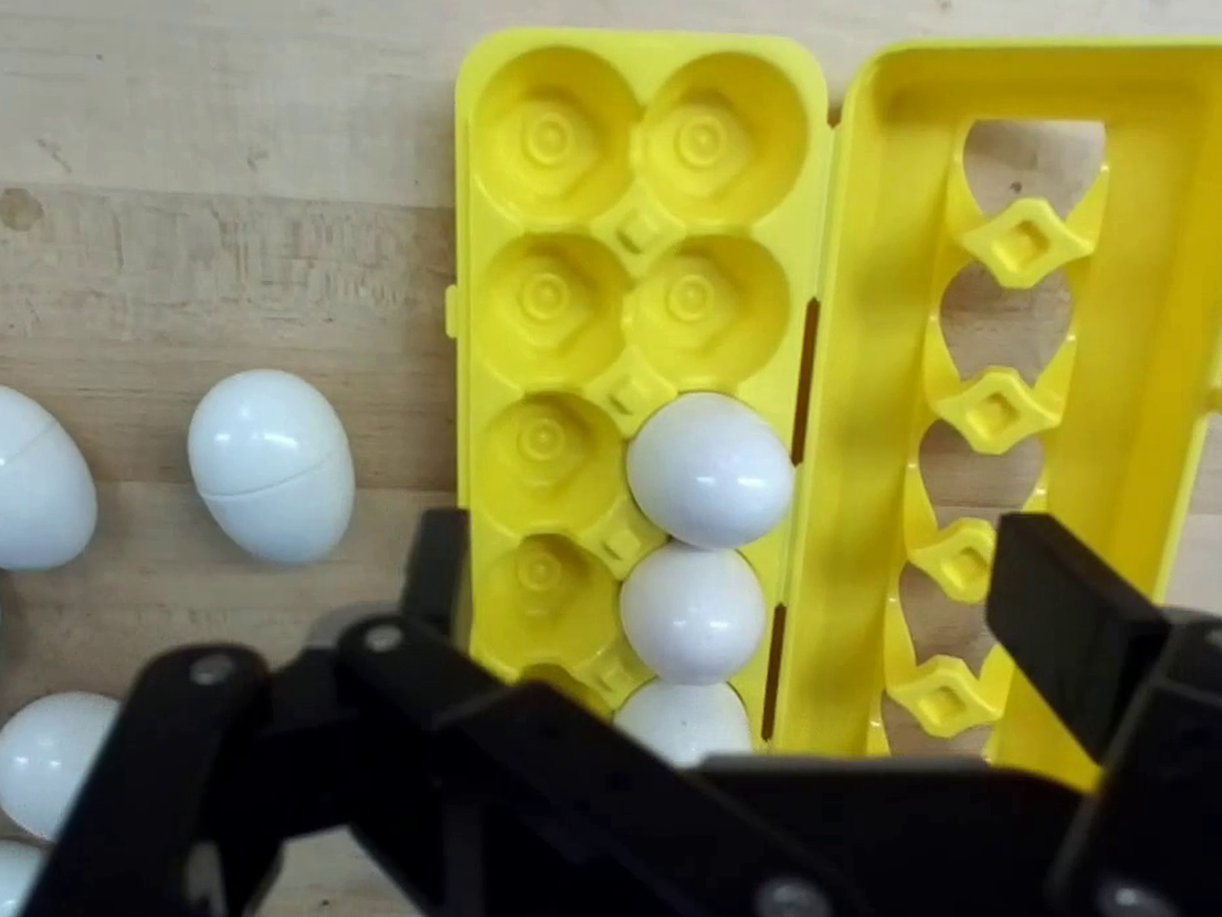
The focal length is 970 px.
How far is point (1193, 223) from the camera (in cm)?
25.9
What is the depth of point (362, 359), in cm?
30.9
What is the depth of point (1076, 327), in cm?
29.3
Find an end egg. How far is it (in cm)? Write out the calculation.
Location: (711, 470)
Edge pixels: (652, 415), (769, 532)
Apparent size = sqrt((769 - 652)**2 + (532 - 415)**2) = 165 px
Actual size ~ 4.8 cm
Depth = focal length * actual size / apparent size = 970 * 4.8 / 165 = 28.2 cm
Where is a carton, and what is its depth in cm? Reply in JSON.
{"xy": [548, 166], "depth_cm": 29.1}
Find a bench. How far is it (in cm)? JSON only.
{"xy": [231, 273], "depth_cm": 29.7}
